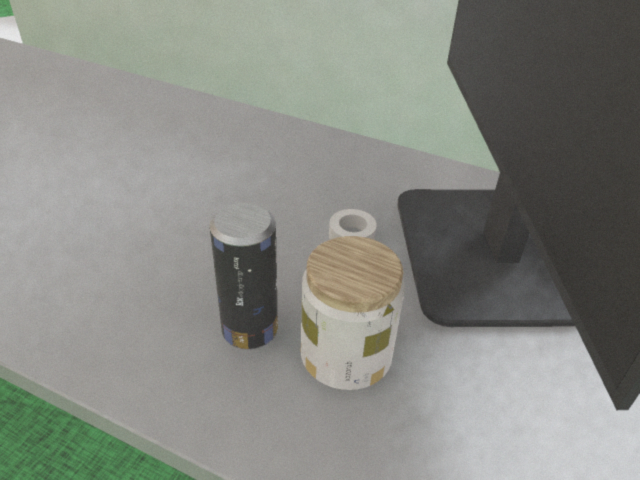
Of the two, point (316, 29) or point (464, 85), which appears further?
point (316, 29)

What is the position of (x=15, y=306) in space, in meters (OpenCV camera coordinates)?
(-0.296, 0.065, 0.561)

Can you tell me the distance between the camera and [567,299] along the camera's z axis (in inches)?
17.28

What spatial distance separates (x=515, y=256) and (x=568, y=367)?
0.433 ft

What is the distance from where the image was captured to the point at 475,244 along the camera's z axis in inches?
25.21

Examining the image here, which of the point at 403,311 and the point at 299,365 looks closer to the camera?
the point at 299,365

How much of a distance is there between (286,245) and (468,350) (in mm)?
227

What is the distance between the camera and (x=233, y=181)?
28.90 inches

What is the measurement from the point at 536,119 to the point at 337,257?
0.689 ft

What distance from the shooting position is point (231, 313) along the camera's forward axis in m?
0.50

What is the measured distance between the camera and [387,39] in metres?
1.05

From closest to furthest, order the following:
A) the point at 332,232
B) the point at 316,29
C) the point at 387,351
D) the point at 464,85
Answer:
the point at 387,351 → the point at 332,232 → the point at 464,85 → the point at 316,29

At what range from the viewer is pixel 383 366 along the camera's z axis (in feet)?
1.62

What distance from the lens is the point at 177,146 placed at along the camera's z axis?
793 millimetres

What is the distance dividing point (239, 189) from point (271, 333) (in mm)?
250

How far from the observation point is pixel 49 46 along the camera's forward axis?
145.8 centimetres

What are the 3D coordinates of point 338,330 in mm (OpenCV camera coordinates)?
(14, 70, 447)

